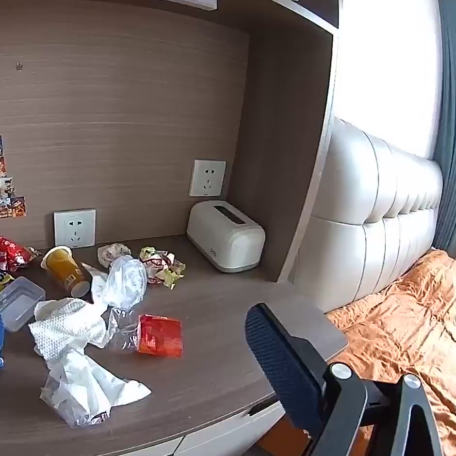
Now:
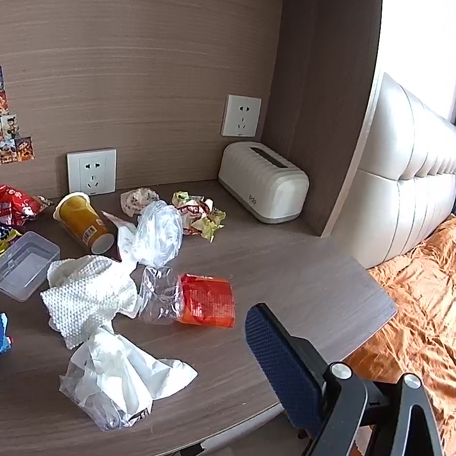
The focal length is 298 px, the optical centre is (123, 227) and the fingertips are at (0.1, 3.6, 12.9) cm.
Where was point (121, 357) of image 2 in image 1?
[86, 372]
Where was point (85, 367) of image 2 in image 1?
[60, 380]
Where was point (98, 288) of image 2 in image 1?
[73, 323]
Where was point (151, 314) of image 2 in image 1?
[116, 345]
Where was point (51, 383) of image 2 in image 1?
[34, 394]
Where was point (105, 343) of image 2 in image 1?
[75, 361]
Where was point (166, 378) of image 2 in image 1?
[122, 390]
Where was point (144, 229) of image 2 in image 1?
[113, 278]
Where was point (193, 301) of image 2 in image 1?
[148, 335]
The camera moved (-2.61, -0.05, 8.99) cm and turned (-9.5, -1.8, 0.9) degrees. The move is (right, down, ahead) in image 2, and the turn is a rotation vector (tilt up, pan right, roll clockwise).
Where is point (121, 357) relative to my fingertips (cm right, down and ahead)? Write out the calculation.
Match in image 1: (86, 372)
Lens distortion: too large to triangulate
Depth ≈ 23.0 cm
Right of the camera ≈ -0.1 cm
Down from the camera ≈ 10.7 cm
Offset = (right, down, depth) - fingertips = (-0.1, 10.7, 23.0) - (0.1, 3.6, 12.9) = (-0.2, 7.1, 10.1) cm
Between the fingers? no
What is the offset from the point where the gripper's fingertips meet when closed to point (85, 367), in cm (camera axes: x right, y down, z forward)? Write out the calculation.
Match in image 1: (60, 380)
Lens distortion: too large to triangulate
Depth ≈ 23.0 cm
Right of the camera ≈ -3.2 cm
Down from the camera ≈ 11.8 cm
Offset = (right, down, depth) - fingertips = (-3.2, 11.8, 23.0) - (0.1, 3.6, 12.9) = (-3.3, 8.2, 10.1) cm
Between the fingers? no
